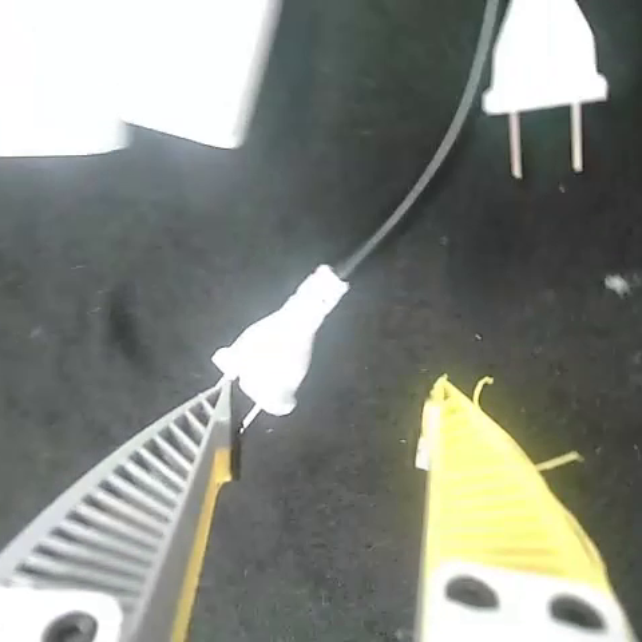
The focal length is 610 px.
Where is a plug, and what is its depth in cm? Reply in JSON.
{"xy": [545, 56], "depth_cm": 12.2}
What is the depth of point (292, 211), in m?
0.15
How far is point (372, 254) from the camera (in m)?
0.15
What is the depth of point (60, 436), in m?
0.19
